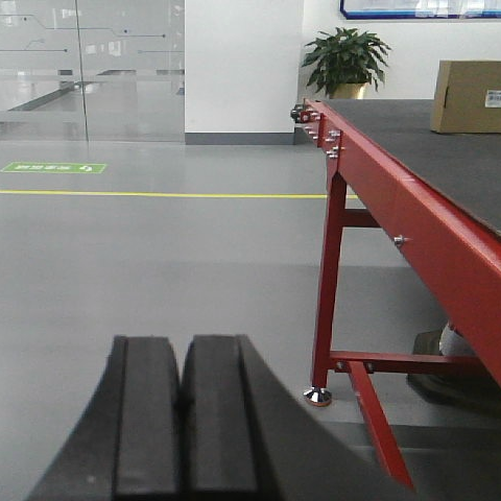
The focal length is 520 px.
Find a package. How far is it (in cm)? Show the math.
Pixel: (474, 96)
Edges: (471, 132), (472, 60)
Size in the image = sqrt((472 - 471)**2 + (132 - 60)**2) = 72 px
Actual size ~ 15.6 cm
Distance = focal length * actual size / size in the image = 520 * 15.6 / 72 = 112.7 cm
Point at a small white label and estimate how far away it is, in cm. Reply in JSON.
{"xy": [498, 99], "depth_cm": 112.6}
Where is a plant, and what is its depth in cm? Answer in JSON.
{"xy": [346, 57], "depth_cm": 394.3}
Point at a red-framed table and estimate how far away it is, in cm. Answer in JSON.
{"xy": [388, 199], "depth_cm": 87.7}
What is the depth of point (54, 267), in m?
2.22
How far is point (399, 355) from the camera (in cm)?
143.8
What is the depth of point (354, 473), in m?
0.08
